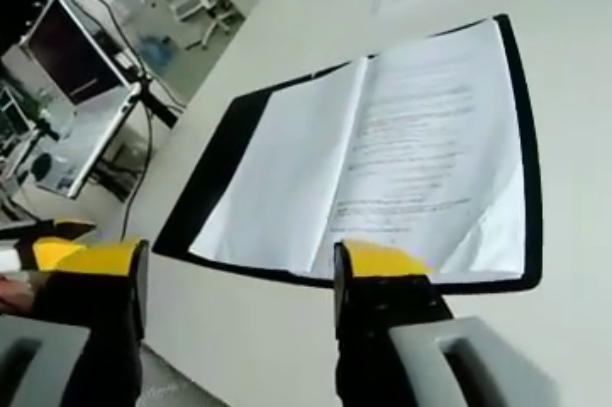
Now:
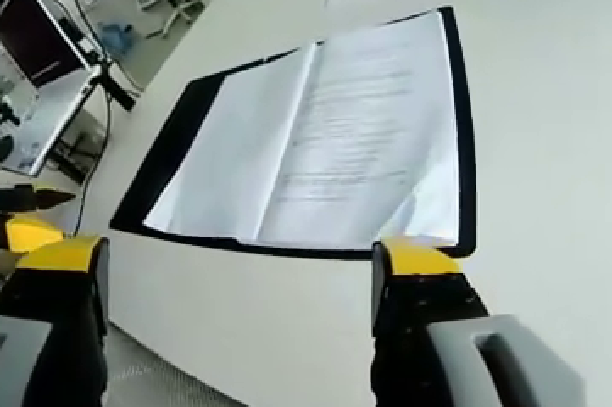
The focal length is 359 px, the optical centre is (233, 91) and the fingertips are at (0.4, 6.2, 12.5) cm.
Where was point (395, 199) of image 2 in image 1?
[460, 230]
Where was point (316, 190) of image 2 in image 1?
[374, 220]
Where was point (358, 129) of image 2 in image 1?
[418, 152]
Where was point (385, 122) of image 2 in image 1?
[446, 144]
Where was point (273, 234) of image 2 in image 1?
[328, 267]
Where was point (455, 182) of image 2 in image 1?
[521, 209]
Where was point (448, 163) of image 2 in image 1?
[514, 189]
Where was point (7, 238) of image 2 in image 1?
[35, 259]
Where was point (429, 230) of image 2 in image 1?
[496, 264]
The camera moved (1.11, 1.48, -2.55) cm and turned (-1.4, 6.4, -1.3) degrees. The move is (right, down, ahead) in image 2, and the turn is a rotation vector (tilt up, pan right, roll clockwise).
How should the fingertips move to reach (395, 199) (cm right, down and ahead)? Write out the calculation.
Match in image 1: (460, 230)
Lens distortion: too large to triangulate
Depth ≈ 26.2 cm
Right of the camera ≈ 13.2 cm
Down from the camera ≈ 8.8 cm
Offset = (right, down, depth) - fingertips = (13.2, 8.8, 26.2) - (0.4, 6.2, 12.5) = (12.8, 2.6, 13.7) cm
Between the fingers? no
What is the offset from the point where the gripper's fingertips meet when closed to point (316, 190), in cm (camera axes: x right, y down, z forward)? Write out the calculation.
Match in image 1: (374, 220)
Lens distortion: too large to triangulate
Depth ≈ 32.2 cm
Right of the camera ≈ 7.8 cm
Down from the camera ≈ 9.4 cm
Offset = (right, down, depth) - fingertips = (7.8, 9.4, 32.2) - (0.4, 6.2, 12.5) = (7.4, 3.2, 19.7) cm
Between the fingers? no
